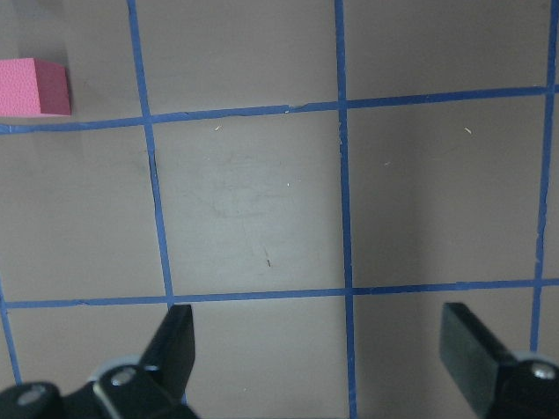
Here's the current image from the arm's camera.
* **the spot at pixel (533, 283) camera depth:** 0.52 m
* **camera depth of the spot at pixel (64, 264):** 0.56 m
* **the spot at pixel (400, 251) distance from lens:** 0.52 m
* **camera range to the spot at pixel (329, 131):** 0.50 m
